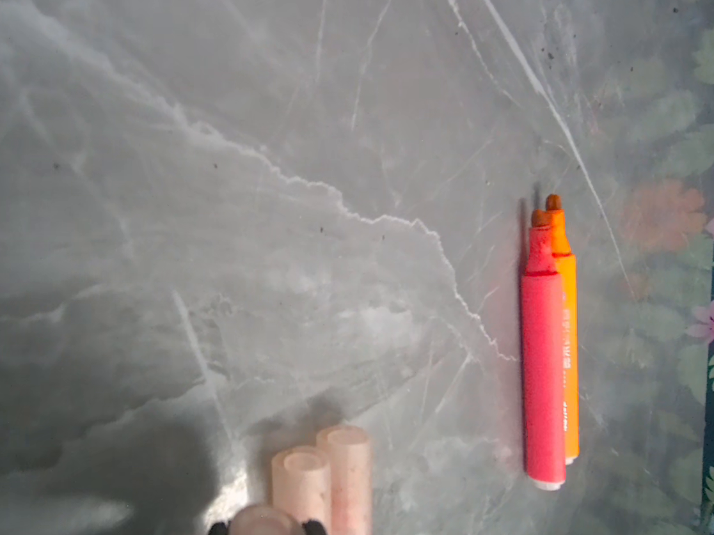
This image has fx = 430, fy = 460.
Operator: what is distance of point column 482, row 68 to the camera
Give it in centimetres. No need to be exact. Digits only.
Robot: 18
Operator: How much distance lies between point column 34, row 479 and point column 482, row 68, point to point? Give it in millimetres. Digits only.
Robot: 190
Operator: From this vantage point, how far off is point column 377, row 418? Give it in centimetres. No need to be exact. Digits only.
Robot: 14
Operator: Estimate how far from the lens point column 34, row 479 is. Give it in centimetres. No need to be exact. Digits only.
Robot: 7
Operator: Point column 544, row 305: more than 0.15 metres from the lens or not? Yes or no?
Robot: yes
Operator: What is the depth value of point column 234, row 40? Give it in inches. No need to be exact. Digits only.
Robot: 4
